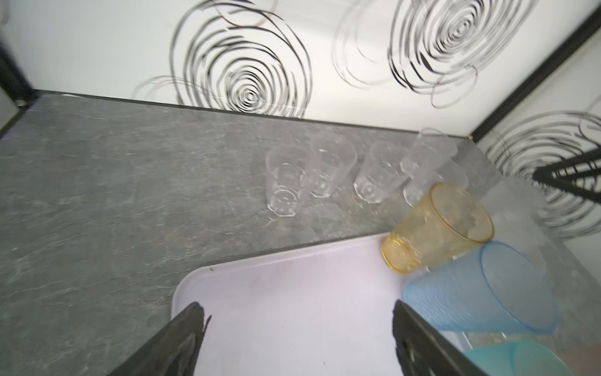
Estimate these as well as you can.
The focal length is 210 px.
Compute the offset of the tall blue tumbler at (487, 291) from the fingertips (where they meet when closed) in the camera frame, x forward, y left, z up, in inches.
[4.3, -7.2, -1.6]
